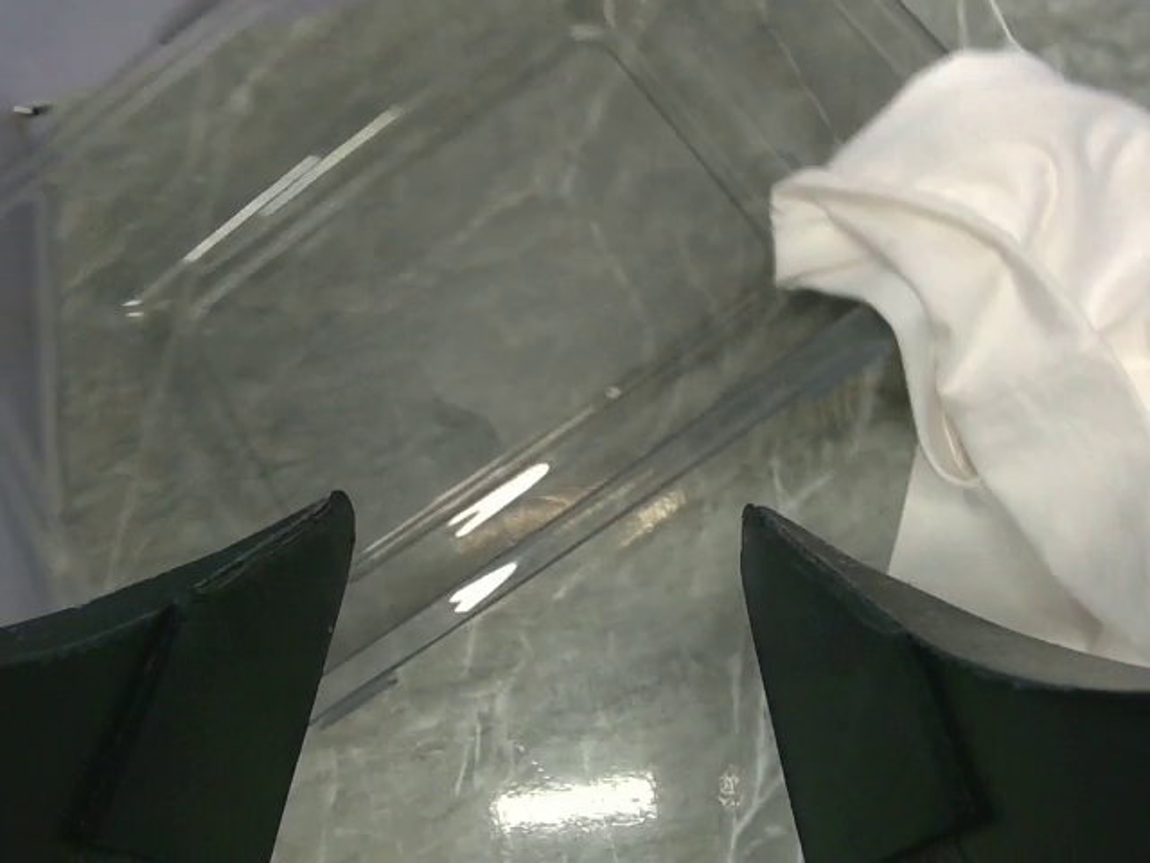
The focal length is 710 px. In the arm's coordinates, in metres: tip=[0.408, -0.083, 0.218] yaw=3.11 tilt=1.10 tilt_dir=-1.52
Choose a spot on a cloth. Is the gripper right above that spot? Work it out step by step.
Cloth: pixel (983, 214)
Going straight down, the gripper lands at: (630, 557)
Offset right in the picture ≈ 0.133 m
Offset up in the picture ≈ 0.113 m
Picture right, in the arm's axes = (cos(yaw), sin(yaw)) = (cos(3.11), sin(3.11)) = (-1.000, 0.032)
Picture up, in the arm's axes = (-sin(yaw), cos(yaw)) = (-0.032, -1.000)
Move = offset right × picture right + offset up × picture up = 0.133 × (-1.000, 0.032) + 0.113 × (-0.032, -1.000) = (-0.137, -0.109) m
Goal = tip + move = (0.408, -0.083) + (-0.137, -0.109) = (0.271, -0.192) m
Distance to move = √((-0.137)² + (-0.109)²) = 0.175 m
Lined up (within 0.02 m)? 0.175 ≥ 0.02, so no
